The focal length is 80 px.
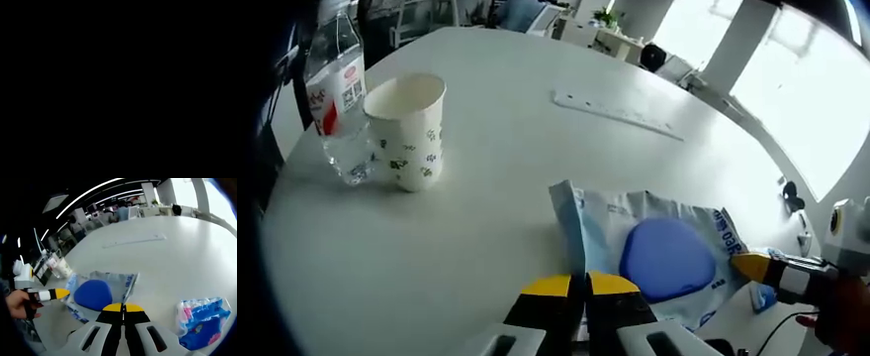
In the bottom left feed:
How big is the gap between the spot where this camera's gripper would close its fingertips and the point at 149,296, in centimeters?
5.1

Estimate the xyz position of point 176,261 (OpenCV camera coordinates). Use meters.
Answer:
(0.158, -0.022, 0.188)

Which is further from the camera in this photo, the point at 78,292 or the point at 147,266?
the point at 147,266

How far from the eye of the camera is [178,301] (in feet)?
0.38

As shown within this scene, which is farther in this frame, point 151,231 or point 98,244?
point 98,244

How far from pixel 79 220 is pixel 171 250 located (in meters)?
5.28

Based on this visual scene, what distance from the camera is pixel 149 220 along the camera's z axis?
1.815 feet

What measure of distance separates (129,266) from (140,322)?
176 mm

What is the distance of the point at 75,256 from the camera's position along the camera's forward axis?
446mm

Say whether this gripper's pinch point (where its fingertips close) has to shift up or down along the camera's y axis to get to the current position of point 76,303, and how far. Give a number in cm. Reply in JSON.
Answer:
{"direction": "down", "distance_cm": 3.2}

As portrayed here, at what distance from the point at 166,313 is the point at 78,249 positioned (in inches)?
25.20

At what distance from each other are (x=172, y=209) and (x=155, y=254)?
2297 millimetres

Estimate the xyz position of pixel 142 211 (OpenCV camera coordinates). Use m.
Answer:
(0.730, -2.046, 2.222)

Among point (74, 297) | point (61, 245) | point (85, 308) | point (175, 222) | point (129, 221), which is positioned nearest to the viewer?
point (85, 308)

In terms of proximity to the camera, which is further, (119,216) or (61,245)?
(61,245)

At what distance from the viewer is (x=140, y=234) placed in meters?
0.38

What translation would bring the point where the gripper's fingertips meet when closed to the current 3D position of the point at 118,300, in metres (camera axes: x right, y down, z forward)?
(-0.017, 0.003, 0.005)

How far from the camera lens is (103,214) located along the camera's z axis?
1.85 metres

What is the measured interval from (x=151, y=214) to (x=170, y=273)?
3.01 metres

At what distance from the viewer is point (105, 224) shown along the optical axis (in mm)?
1966

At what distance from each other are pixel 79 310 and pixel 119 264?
0.588 feet

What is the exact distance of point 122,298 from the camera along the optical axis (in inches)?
5.24

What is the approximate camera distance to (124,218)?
1678mm

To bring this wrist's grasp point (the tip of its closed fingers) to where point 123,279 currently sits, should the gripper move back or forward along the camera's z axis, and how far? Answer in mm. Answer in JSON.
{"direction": "forward", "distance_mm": 31}

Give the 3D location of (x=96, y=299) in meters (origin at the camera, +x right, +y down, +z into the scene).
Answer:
(-0.052, 0.064, 0.145)

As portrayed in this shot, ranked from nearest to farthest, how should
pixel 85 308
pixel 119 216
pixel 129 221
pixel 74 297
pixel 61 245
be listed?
1. pixel 85 308
2. pixel 74 297
3. pixel 129 221
4. pixel 119 216
5. pixel 61 245

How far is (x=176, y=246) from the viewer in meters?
0.23
